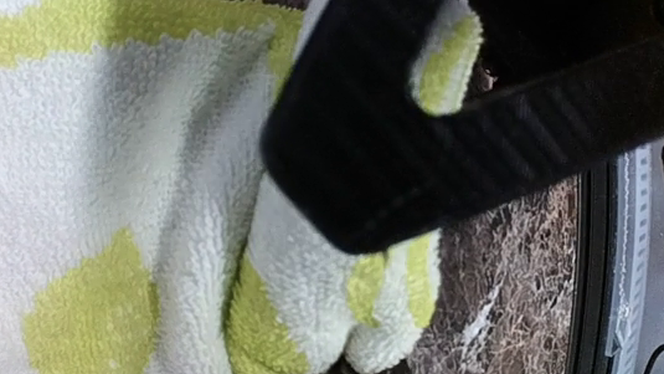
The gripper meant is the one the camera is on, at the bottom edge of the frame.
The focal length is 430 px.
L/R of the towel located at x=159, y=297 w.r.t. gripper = left
